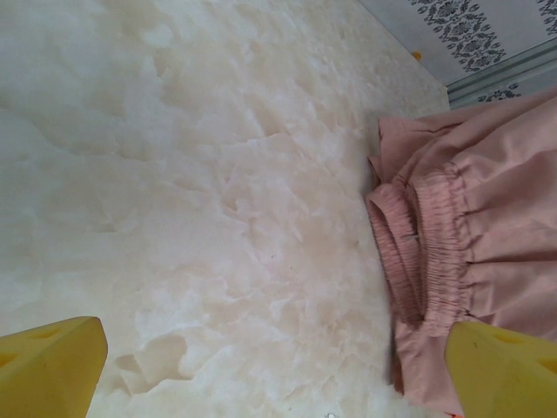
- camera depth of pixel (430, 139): 36.0 centimetres
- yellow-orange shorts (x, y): not in this picture
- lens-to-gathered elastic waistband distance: 31.8 centimetres
